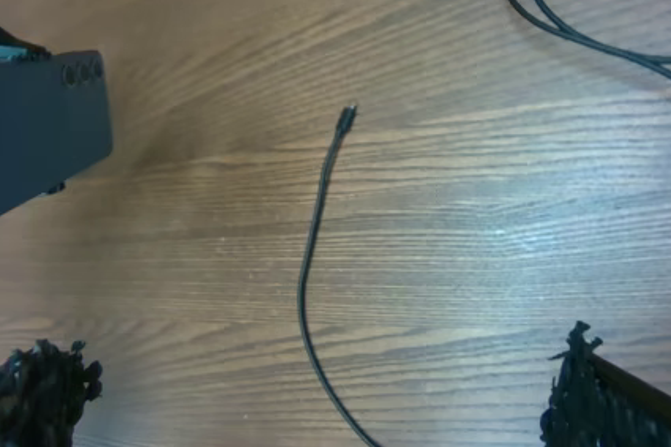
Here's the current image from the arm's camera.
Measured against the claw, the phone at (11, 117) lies left.
